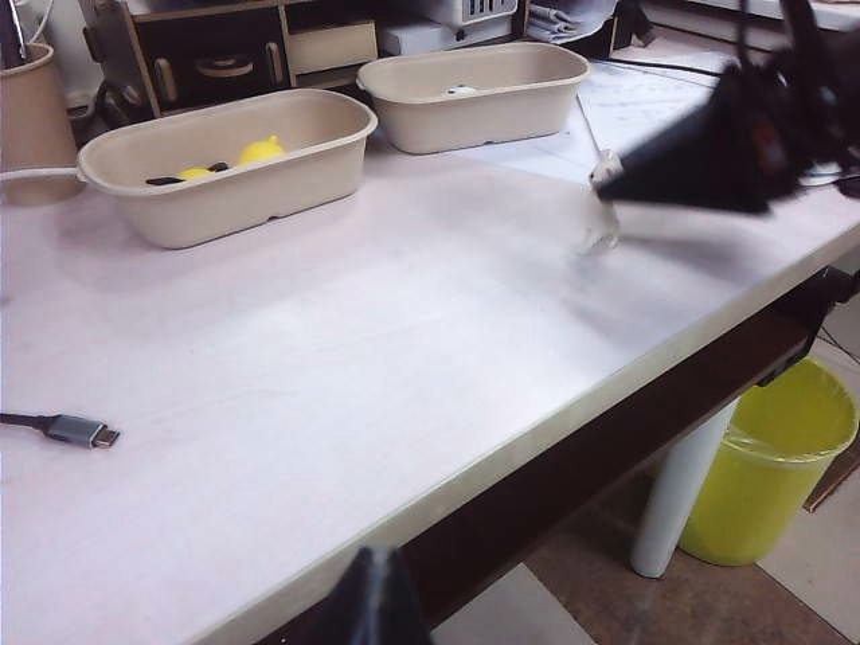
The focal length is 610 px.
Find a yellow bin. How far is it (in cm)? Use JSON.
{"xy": [773, 456], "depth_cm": 83.1}
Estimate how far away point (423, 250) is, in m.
0.380
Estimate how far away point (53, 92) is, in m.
0.410
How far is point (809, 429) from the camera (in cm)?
94.2
